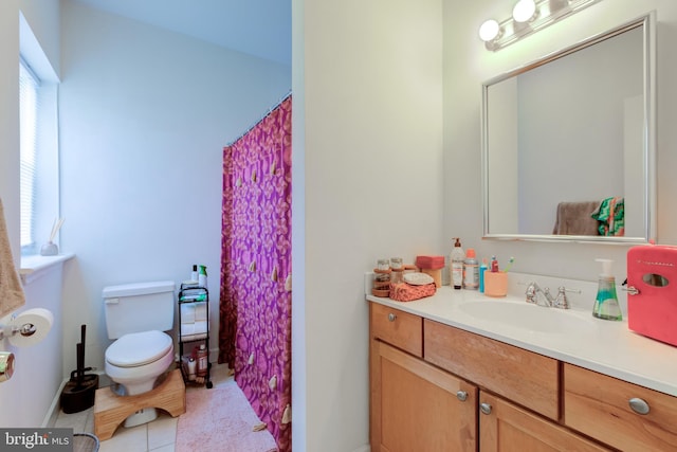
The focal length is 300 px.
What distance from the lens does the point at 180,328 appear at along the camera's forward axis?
2.19 metres

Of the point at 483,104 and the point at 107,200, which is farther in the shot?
the point at 107,200

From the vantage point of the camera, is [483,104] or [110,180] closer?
[483,104]

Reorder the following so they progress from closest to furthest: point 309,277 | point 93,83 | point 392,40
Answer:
point 309,277 → point 392,40 → point 93,83

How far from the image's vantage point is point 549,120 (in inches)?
51.8

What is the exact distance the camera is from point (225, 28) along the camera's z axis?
92.8 inches

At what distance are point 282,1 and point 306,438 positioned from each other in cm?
265

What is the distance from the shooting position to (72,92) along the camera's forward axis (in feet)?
6.83

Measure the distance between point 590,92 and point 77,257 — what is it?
3.11 meters

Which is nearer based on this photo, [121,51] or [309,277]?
[309,277]

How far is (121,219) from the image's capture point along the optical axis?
224cm

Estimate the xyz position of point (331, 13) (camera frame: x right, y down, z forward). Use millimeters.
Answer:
(-32, -975, 1365)

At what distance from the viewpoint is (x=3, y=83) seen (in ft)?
3.68

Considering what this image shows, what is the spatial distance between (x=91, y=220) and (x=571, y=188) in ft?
9.56

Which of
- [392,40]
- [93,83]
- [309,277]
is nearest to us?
[309,277]

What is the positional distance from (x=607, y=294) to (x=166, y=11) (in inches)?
121

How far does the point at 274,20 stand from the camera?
226cm

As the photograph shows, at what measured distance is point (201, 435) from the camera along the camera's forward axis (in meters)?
1.69

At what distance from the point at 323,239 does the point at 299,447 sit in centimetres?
96

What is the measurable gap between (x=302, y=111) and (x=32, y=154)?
6.18 ft

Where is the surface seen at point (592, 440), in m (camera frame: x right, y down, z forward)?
(0.64, 0.54, 0.75)

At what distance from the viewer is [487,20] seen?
4.98 feet

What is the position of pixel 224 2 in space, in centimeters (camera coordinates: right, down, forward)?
(-79, -156, 208)
